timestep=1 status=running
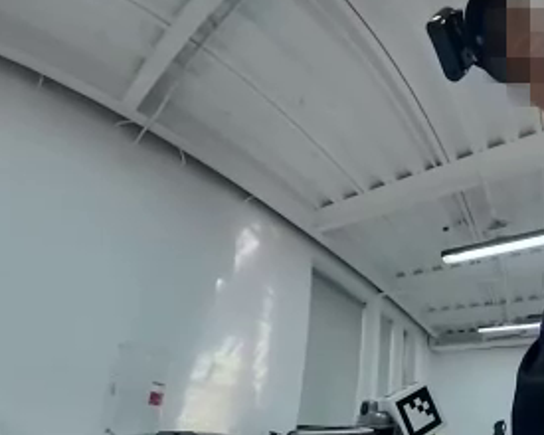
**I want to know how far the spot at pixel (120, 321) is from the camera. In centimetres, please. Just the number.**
143

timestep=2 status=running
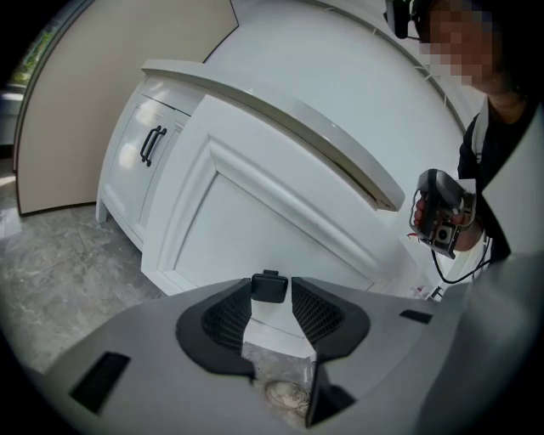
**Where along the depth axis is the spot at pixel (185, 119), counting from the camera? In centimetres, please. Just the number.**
26

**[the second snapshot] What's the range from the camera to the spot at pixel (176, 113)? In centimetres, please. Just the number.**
26

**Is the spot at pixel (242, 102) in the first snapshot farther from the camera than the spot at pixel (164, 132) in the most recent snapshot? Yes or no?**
yes

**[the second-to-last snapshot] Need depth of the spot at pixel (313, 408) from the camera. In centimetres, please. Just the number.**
271

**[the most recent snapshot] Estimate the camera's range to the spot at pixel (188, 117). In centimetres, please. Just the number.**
26

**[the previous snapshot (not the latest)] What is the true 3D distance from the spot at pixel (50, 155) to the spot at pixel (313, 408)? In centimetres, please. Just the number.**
318

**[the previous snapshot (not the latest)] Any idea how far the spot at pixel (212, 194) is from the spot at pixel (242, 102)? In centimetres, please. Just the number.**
72

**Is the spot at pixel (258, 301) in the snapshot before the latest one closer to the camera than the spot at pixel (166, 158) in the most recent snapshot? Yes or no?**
no

